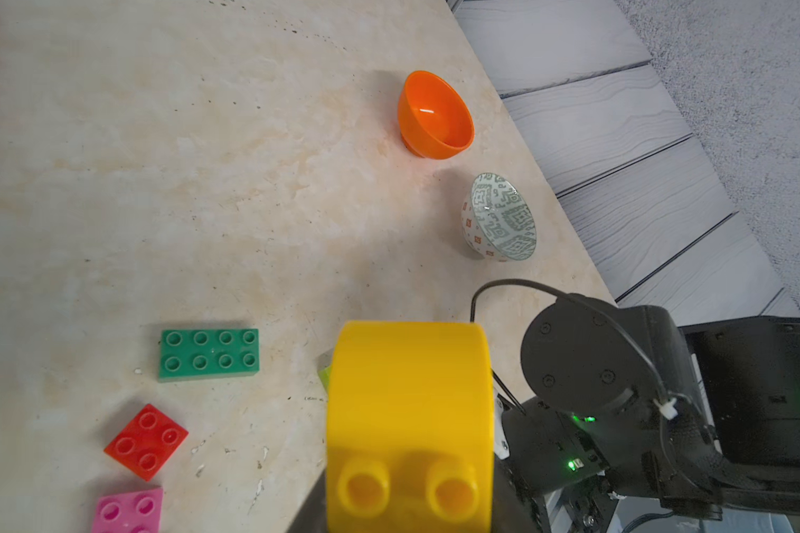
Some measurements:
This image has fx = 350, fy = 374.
Quick check: width of the red brick seen at (146,442)? about 3.1 cm
Identify the one closer to the camera: the yellow brick seen at (407,431) or the red brick seen at (146,442). the yellow brick
Tell me the distance from the viewpoint to the pink brick seen at (125,525). about 19.9 cm
